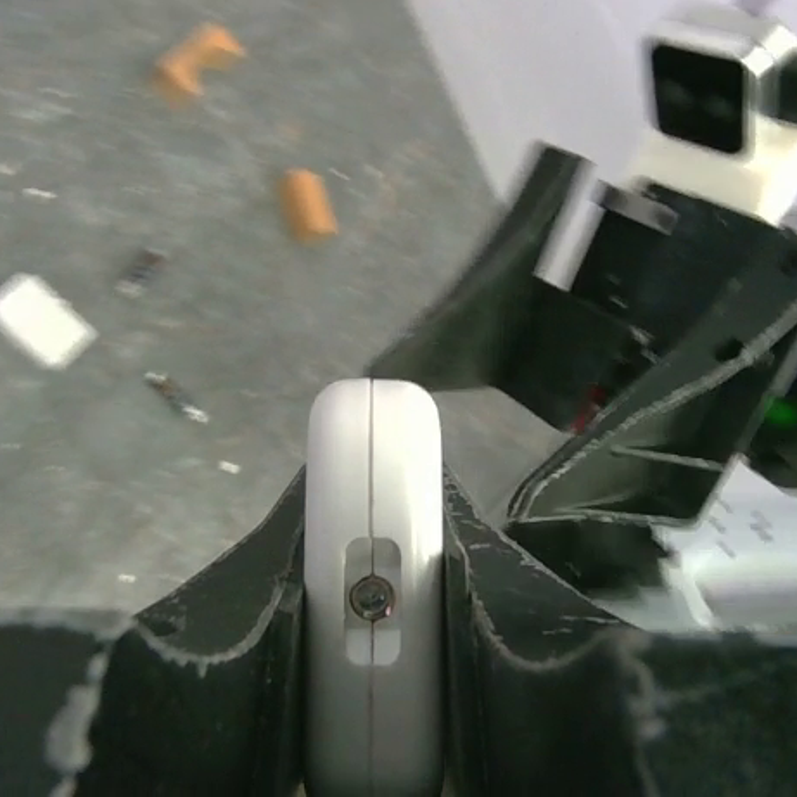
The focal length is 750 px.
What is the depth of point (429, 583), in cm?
9.0
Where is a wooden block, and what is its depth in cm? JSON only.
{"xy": [303, 191], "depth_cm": 57.4}
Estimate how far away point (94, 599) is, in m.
0.404
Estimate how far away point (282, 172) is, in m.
0.597
